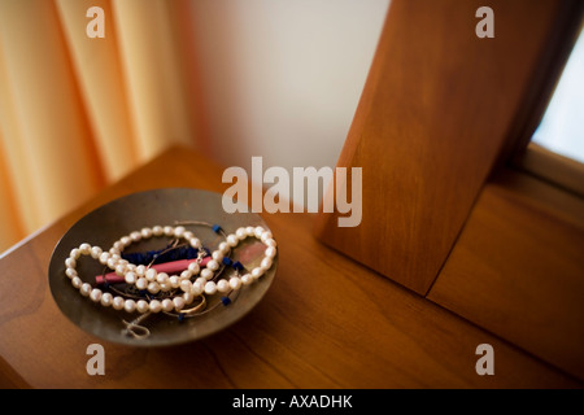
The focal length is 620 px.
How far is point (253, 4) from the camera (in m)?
0.489
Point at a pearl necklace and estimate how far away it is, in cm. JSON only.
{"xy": [161, 278], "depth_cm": 37.5}
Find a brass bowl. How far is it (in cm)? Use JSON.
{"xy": [149, 217], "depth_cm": 42.0}
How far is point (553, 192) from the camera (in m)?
0.338
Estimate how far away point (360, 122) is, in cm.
36.8
